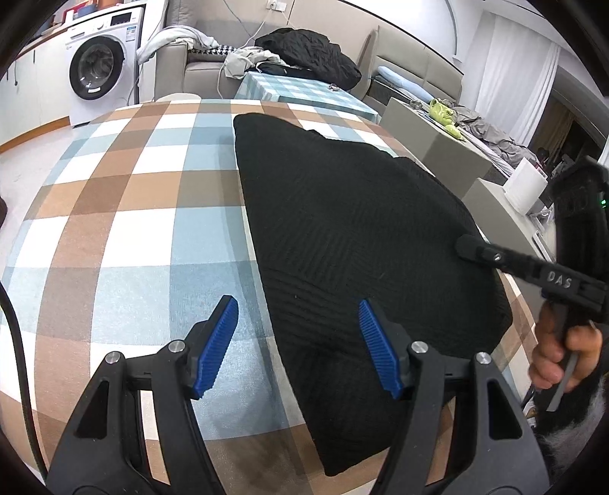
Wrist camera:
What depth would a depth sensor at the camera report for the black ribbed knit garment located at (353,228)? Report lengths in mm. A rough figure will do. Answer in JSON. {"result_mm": 216}
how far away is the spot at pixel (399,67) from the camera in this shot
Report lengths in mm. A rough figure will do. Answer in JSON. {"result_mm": 2346}
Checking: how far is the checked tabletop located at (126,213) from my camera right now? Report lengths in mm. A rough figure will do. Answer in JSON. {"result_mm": 199}
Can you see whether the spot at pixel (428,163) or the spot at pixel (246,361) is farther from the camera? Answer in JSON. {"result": "spot at pixel (428,163)"}
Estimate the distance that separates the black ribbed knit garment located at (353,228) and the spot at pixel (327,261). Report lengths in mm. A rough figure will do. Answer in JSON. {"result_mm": 53}
